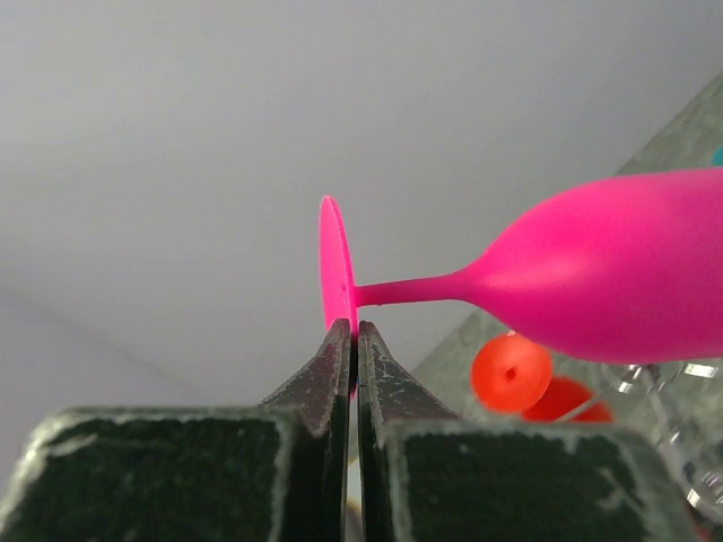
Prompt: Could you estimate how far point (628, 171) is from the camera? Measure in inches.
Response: 34.6 in

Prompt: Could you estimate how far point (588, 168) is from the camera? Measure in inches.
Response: 34.2 in

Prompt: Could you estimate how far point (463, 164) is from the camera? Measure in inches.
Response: 30.6 in

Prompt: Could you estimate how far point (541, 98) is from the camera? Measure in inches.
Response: 30.3 in

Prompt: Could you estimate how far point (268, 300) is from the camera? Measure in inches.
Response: 30.0 in

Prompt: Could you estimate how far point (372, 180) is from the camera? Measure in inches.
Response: 28.8 in

